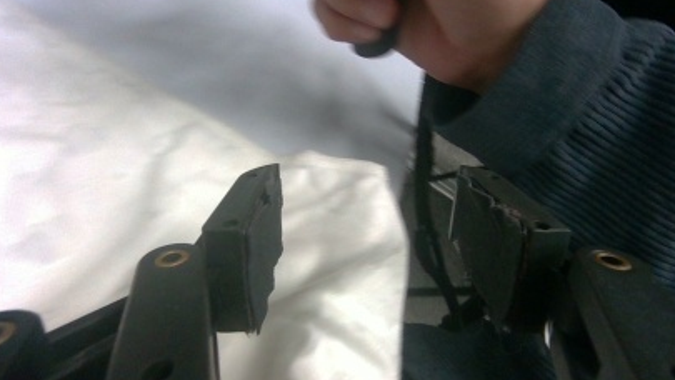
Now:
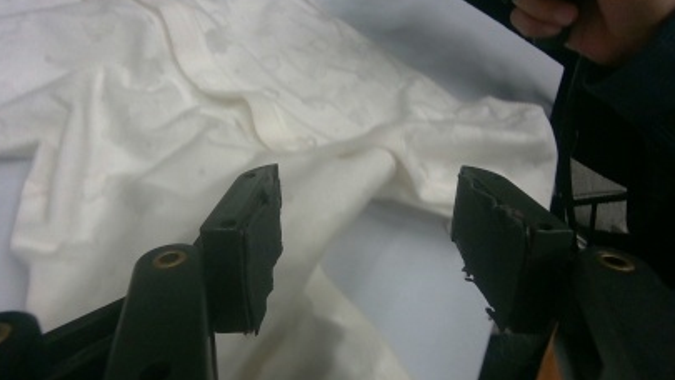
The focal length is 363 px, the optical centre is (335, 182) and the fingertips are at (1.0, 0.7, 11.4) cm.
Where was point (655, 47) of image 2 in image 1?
[510, 81]
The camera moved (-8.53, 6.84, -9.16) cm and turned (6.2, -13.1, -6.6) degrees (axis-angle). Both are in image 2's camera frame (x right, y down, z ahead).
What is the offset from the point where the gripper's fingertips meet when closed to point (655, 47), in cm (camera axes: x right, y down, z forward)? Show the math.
In image 1: (510, 81)
Lens distortion: small
Without the rotation = (510, 81) rotated by (-6.2, 13.1, 6.6) degrees = (632, 138)
Shift in y = 138 - 47 = 91 px
Pixels from centre = 138 - 182 = -44 px
Depth = (focal length · move down - pixels from centre · move ahead) / shift = (363 · 6.84 - (-44) · (-9.16)) / 91 = (2482.92 - 403.04) / 91 = 2079.88 / 91 = 22.9 cm
Right of the camera ≈ 20.4 cm
Down from the camera ≈ -8.6 cm
From the fingertips = (right, down, depth) - fingertips = (20.4, -8.6, 22.9) - (1.0, 0.7, 11.4) = (19.4, -9.3, 11.5) cm
If I closed now, would that point be between the fingertips? no
